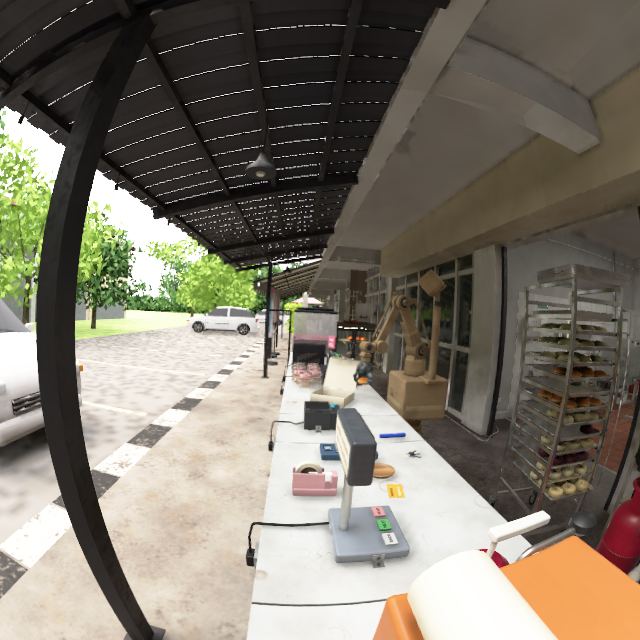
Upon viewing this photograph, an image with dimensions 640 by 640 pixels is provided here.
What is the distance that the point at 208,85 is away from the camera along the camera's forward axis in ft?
3.497

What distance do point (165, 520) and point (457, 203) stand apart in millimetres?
4285

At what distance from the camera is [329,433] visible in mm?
1377

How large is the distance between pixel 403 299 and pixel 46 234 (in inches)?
74.39

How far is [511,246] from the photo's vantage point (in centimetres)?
299.6

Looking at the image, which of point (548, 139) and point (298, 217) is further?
point (298, 217)

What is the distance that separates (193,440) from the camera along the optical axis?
108.33 inches

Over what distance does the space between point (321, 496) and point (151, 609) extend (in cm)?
108.7

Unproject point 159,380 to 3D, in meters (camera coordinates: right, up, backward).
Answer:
(-2.955, -1.114, -4.928)

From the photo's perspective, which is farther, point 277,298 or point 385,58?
point 277,298

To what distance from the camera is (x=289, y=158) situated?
202.2 centimetres

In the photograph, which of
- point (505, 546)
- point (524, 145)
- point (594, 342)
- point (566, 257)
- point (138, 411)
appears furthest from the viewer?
point (566, 257)

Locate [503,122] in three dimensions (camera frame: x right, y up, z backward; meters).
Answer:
(1.476, 1.588, -1.736)

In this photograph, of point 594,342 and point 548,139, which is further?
point 548,139

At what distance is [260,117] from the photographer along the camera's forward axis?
4.563 feet

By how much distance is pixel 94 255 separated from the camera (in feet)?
27.782

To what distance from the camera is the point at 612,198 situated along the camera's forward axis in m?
1.300

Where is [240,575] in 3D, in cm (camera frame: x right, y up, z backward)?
(-41.3, -132.7, -112.8)

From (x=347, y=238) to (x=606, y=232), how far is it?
16.826 feet

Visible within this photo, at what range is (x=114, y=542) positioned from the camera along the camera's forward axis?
1.108m

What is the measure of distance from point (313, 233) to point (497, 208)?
2.557 m

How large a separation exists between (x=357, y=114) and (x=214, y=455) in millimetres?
2974

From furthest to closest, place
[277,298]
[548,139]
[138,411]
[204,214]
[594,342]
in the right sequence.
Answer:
[277,298] → [138,411] → [204,214] → [548,139] → [594,342]
